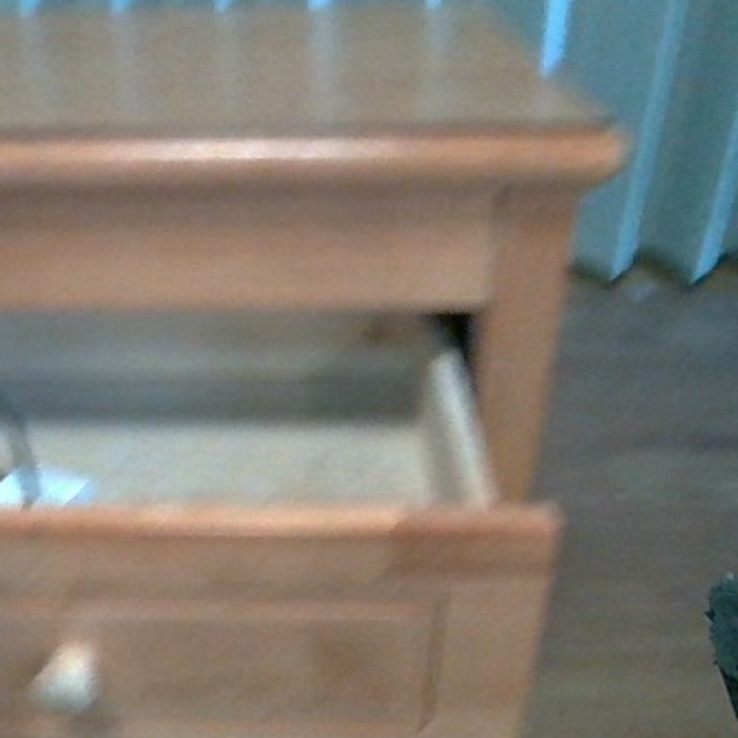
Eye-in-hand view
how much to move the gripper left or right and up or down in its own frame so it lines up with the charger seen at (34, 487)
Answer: 13.5cm to the left; 20.6cm down
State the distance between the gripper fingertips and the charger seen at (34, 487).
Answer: 40.6cm
